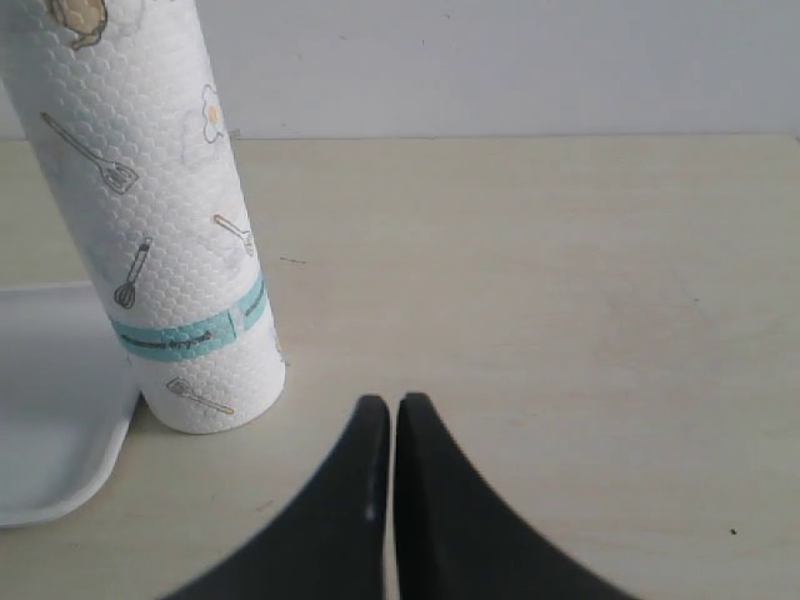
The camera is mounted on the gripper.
Gripper to the right of the tray seen at column 68, row 390? Answer: yep
To get the paper towel roll over to the tray seen at column 68, row 390, would it have to move closer to the camera or farther from the camera? Answer: farther
For avoiding the paper towel roll, which lateral direction is correct for the gripper? Answer: right
To be placed on the paper towel roll, does the tray seen at column 68, row 390 have to go down or up in the frame? Answer: up
